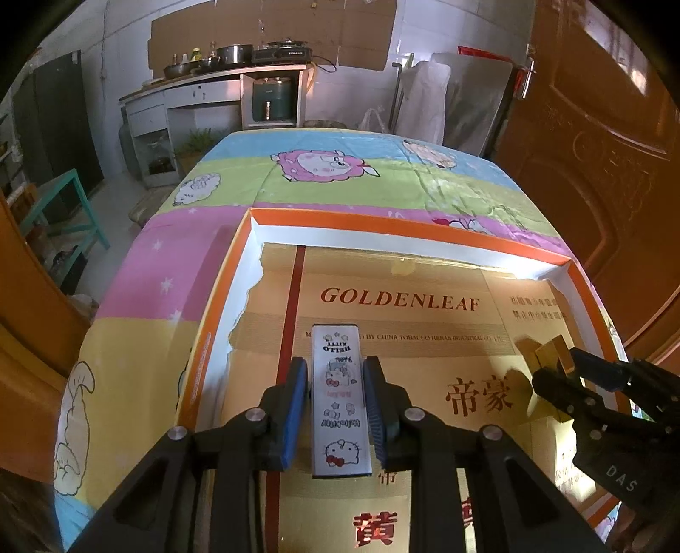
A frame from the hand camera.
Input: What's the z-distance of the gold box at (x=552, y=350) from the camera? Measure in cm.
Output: 12.9 cm.
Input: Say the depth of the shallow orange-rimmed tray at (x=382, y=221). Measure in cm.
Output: Roughly 17.1 cm from the viewpoint.
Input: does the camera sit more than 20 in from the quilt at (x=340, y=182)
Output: no
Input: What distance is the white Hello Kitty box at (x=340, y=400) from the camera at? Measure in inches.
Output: That's 4.3 in.
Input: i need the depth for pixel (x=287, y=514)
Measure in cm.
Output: 8.6 cm, roughly.
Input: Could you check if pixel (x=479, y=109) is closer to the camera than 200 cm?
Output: yes
